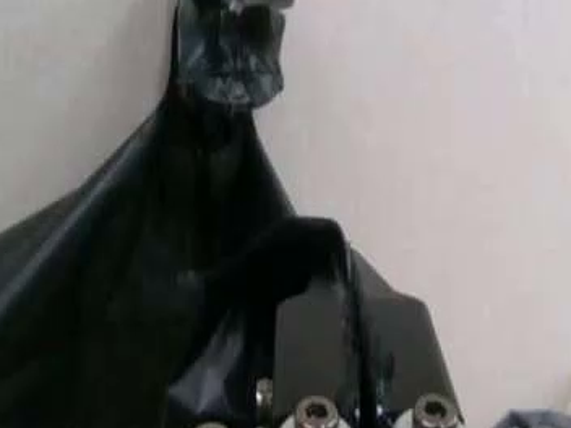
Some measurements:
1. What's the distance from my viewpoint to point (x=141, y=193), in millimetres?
Close to 305 mm.
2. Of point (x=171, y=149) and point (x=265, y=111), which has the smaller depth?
Point (x=171, y=149), I think.
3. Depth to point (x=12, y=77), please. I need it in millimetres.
291 mm.
